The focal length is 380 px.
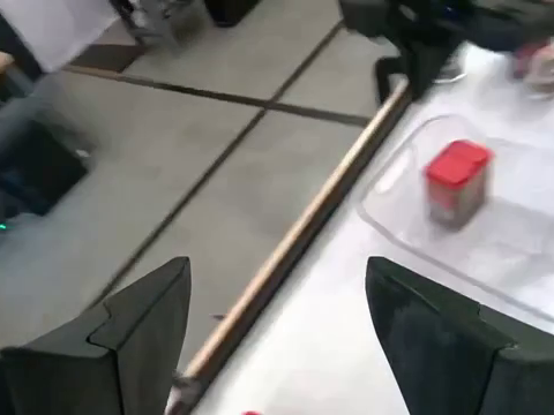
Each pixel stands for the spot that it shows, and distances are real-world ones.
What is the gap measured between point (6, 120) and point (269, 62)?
6.187ft

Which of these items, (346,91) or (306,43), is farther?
(306,43)

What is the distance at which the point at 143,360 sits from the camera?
67mm

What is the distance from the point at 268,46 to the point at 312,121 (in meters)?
1.128

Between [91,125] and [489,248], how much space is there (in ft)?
11.344

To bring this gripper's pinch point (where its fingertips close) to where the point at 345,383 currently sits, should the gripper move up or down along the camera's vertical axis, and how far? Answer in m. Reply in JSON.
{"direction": "down", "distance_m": 0.171}

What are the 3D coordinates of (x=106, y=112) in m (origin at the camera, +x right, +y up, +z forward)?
(-1.537, 0.861, 3.259)

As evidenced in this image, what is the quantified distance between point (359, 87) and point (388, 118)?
1.709 m

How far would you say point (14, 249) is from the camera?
243.7cm

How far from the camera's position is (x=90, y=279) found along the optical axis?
6.478ft

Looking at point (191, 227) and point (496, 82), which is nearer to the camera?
point (496, 82)

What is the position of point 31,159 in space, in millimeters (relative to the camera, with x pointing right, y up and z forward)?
(-1656, 325, 2389)

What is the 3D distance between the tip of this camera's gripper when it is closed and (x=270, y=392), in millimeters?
373

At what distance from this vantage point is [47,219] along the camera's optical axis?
8.299 feet

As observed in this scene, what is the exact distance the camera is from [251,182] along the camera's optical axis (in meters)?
2.006

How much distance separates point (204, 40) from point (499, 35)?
361.1 centimetres

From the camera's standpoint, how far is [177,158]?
242.5 centimetres

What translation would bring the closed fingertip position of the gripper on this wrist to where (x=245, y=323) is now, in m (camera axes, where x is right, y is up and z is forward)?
(-0.044, -0.131, 0.374)

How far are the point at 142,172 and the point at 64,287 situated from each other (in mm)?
877

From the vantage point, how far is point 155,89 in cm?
319.9

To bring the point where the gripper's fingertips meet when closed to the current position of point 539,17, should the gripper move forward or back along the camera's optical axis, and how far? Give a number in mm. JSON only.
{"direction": "forward", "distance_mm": 139}

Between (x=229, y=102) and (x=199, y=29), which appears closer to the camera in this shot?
(x=229, y=102)

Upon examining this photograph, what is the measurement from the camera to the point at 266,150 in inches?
84.14

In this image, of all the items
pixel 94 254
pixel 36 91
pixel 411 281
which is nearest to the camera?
pixel 411 281

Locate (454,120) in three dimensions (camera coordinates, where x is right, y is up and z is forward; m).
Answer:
(0.267, 0.132, 0.587)

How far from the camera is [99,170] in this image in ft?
8.828

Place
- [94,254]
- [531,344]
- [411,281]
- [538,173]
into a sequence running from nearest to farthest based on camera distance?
[531,344], [411,281], [538,173], [94,254]
